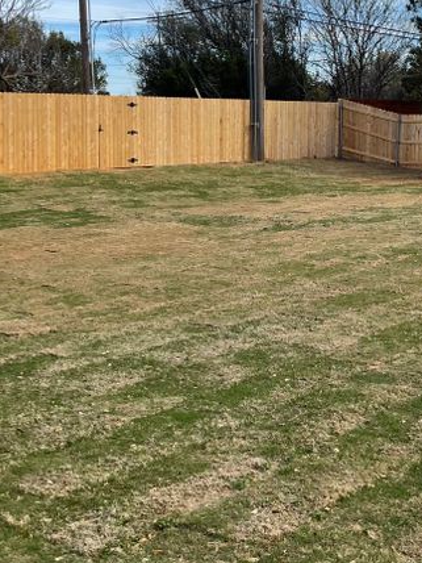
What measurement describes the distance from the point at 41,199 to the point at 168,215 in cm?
310

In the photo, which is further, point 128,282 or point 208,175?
point 208,175

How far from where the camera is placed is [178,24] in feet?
118

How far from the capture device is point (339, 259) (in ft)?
29.5

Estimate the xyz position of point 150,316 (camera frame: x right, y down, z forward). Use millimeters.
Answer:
(-447, 256, 6639)

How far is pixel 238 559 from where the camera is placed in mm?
2997

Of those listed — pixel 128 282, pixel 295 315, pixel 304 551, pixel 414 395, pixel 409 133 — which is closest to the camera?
pixel 304 551

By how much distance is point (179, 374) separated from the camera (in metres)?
5.11

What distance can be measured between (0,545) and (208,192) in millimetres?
14406

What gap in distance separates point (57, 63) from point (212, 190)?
25.9 metres

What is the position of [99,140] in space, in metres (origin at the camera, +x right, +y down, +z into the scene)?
(-2.56, -3.27, 20.27)

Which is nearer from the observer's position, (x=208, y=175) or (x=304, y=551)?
(x=304, y=551)

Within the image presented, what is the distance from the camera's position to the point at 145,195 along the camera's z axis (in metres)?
16.5

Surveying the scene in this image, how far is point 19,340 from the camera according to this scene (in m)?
6.04

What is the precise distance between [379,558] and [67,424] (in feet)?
6.18

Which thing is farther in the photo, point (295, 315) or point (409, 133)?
point (409, 133)

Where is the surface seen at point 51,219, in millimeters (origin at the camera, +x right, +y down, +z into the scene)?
(-2348, -940, 13186)

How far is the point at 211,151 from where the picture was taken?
2266 cm

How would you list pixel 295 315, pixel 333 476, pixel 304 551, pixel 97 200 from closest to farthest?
pixel 304 551 → pixel 333 476 → pixel 295 315 → pixel 97 200

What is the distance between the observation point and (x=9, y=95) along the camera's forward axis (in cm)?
1874

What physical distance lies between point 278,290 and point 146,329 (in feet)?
5.42

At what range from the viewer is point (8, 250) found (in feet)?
33.5

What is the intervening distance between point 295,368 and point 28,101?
1512 centimetres
